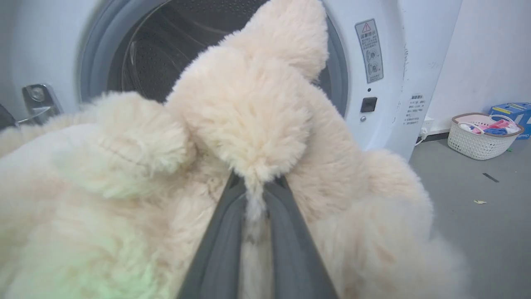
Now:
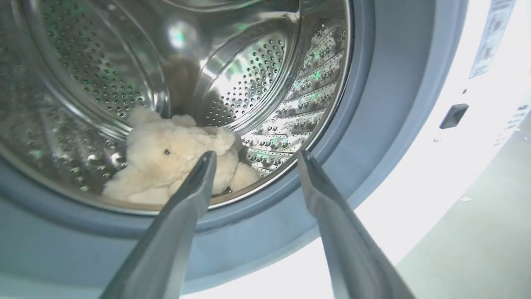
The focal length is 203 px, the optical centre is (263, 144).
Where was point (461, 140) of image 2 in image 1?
[383, 119]
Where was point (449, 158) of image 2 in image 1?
[380, 132]
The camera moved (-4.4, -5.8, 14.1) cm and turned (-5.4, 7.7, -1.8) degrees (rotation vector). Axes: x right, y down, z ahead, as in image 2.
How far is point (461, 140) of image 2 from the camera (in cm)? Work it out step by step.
Match in image 1: (383, 119)
Lens distortion: too large to triangulate
Estimated depth ≈ 18.2 cm
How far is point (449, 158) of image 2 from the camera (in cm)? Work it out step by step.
Match in image 1: (380, 132)
Lens distortion: too large to triangulate
Estimated depth ≈ 19.3 cm
